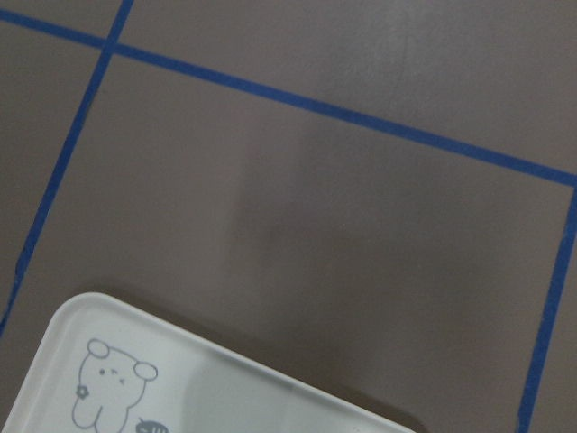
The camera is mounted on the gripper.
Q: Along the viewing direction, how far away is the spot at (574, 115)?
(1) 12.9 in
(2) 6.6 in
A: 1
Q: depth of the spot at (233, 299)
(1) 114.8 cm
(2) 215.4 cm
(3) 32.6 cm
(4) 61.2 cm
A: 3
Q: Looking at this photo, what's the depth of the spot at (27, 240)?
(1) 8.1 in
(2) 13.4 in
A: 2
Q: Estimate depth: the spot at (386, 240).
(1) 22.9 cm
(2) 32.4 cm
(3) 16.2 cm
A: 2
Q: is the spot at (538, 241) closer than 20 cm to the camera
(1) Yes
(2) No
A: 2
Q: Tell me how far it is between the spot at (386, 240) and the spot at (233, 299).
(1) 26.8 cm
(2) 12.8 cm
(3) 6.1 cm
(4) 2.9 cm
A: 2
